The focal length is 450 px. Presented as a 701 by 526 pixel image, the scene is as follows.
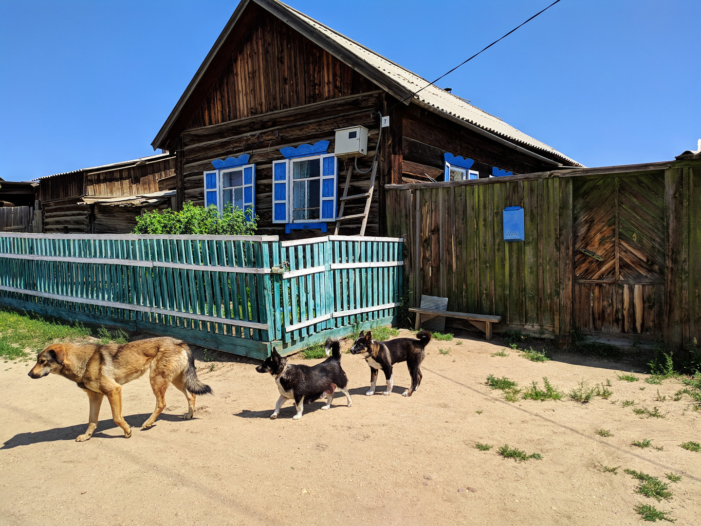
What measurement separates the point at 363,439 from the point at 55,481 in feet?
7.94

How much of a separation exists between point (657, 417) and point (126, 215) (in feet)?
60.8

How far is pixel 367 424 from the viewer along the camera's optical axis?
4.30 metres

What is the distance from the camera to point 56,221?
22359mm

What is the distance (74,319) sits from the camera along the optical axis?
9.29m

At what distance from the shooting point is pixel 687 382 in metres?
5.36

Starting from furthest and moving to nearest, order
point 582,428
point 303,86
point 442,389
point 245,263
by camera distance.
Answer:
point 303,86
point 245,263
point 442,389
point 582,428

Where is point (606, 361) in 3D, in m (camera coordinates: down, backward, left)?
(1.41, -6.40, -3.66)

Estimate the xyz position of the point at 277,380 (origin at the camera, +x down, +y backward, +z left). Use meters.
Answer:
(1.17, -4.44, 0.72)

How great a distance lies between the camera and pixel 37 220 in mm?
23734

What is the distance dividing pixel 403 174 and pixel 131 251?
5.79 metres

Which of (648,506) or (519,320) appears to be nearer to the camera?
(648,506)

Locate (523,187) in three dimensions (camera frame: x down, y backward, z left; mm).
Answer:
(-1248, -7418, -2872)

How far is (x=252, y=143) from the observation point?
11992mm

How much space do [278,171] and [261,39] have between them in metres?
3.56

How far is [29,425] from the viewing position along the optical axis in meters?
4.53

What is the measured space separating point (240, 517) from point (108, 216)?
753 inches

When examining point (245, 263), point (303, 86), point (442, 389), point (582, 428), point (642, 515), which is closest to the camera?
point (642, 515)

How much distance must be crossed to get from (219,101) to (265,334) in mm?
8915

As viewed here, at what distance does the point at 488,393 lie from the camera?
518 centimetres

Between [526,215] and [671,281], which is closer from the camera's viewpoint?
[671,281]

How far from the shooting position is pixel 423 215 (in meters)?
8.58

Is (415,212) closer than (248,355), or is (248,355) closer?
(248,355)
